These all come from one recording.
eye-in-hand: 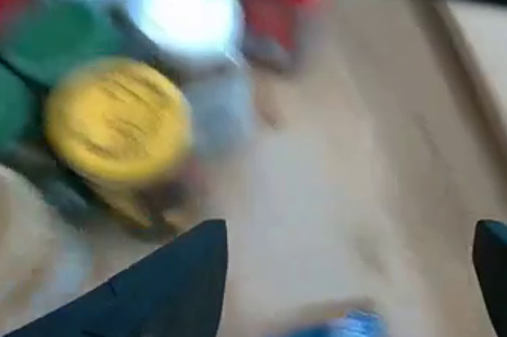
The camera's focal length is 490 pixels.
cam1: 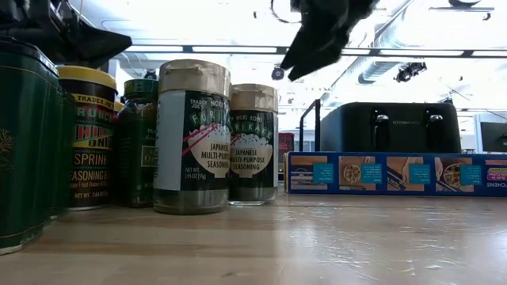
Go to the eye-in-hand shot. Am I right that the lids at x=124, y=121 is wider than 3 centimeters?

Yes

